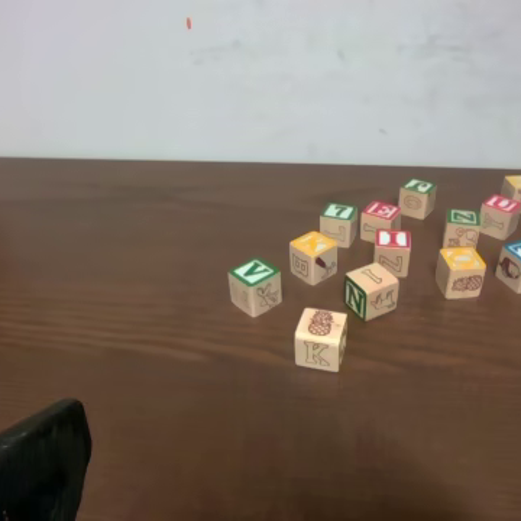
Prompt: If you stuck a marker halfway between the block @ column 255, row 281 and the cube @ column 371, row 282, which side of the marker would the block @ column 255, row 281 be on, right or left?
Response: left

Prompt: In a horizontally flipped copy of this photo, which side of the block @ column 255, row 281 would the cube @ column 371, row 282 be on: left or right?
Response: left

